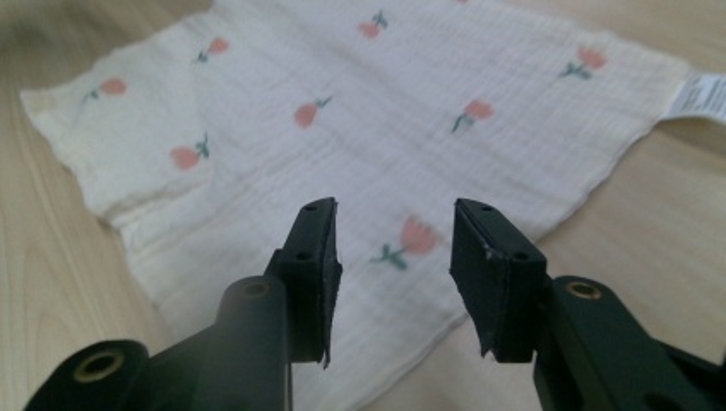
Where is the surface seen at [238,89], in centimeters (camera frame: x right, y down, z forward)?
(-7.5, -7.0, 22.7)

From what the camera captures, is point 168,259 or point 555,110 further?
point 555,110

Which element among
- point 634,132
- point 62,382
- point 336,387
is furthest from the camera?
point 634,132

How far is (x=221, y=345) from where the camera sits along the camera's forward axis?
0.053 metres

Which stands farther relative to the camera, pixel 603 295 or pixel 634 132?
pixel 634 132

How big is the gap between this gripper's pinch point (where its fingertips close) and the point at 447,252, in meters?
0.055

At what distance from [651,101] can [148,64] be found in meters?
0.303

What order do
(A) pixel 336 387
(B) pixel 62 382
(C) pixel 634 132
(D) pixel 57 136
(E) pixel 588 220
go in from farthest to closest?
(D) pixel 57 136 > (C) pixel 634 132 > (E) pixel 588 220 > (A) pixel 336 387 > (B) pixel 62 382

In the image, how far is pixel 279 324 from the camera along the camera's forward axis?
0.188 ft

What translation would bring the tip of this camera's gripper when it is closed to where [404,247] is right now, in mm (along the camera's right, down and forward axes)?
(10, 12, 49)

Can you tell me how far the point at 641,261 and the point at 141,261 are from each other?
215mm

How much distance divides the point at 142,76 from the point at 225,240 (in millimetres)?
150

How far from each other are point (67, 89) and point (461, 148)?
261 millimetres

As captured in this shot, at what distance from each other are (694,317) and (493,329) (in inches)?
4.41

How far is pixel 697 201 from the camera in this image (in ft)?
0.517

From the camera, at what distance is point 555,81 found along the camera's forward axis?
202 mm

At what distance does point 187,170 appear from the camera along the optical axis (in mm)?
197

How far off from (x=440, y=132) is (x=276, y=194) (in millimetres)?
89

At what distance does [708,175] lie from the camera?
0.163 m

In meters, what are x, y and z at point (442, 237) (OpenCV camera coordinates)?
(0.035, 0.014, 0.162)

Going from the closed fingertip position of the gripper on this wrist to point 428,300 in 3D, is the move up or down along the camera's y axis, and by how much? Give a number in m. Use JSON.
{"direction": "down", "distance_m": 0.032}

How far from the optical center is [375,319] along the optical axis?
0.147m

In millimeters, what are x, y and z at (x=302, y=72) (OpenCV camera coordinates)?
(-37, -81, 229)

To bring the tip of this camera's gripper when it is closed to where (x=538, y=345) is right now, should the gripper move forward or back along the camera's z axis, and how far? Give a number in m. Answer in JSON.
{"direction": "back", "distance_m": 0.040}

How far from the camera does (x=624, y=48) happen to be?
21.0 centimetres

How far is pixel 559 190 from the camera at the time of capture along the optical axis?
0.549 ft

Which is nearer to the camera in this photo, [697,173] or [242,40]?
[697,173]
